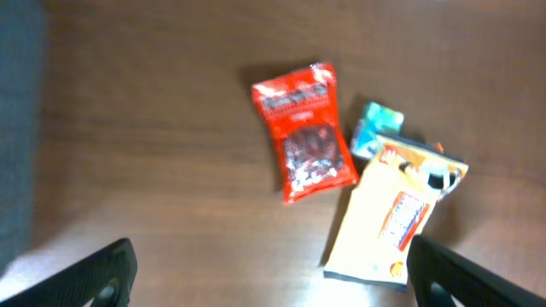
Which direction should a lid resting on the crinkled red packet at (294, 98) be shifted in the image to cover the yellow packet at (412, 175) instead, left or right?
right
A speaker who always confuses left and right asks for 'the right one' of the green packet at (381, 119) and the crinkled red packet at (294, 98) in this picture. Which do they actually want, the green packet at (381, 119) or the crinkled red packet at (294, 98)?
the crinkled red packet
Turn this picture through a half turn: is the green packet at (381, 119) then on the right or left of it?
left
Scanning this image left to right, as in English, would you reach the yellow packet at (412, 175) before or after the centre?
after
